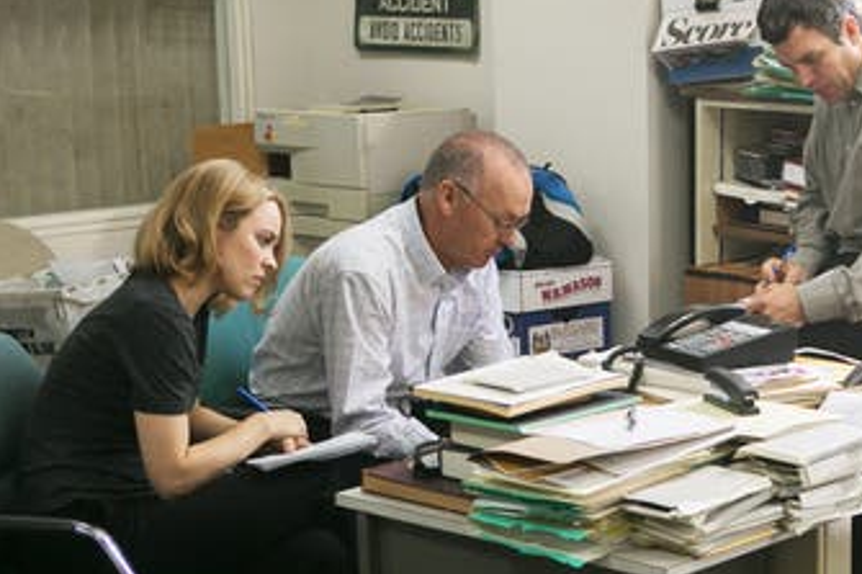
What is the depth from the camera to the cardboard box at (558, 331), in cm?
562.9
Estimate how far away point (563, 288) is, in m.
5.555
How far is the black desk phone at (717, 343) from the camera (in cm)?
368.8
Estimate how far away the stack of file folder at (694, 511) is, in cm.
305.3
